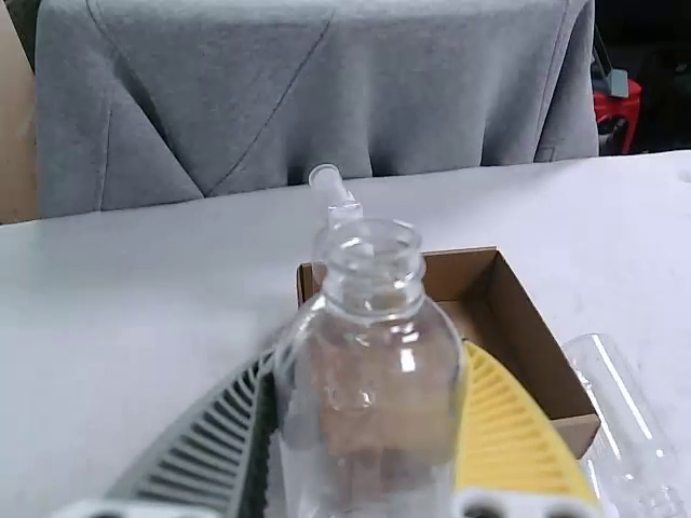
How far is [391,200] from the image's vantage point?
48.3 cm

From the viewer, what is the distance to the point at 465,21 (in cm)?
44.3

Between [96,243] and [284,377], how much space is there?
1.343ft

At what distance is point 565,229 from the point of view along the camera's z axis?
43.8 centimetres

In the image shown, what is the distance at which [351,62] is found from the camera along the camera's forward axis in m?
0.445

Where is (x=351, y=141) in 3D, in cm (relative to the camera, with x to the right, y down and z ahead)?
(0.4, -12.1, 49.7)

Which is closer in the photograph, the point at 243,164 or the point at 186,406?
the point at 186,406

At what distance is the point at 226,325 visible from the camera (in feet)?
1.215

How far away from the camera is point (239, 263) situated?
0.422 meters

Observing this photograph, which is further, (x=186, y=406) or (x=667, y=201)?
(x=667, y=201)

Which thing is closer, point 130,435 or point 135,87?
point 130,435

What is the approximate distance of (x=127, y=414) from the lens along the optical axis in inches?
12.46

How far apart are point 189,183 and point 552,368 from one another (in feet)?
1.226

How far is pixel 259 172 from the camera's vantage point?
0.506 meters

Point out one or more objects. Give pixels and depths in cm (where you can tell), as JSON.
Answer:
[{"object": "clear open-necked bottle", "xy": [369, 356]}, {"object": "grey-covered chair", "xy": [313, 97], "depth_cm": 46.3}, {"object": "bare bottle", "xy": [624, 416], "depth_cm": 30.1}]

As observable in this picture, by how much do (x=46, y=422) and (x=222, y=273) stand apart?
0.162 meters

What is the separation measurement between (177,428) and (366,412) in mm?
36

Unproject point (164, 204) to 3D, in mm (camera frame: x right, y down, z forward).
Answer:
(-186, -57, 495)
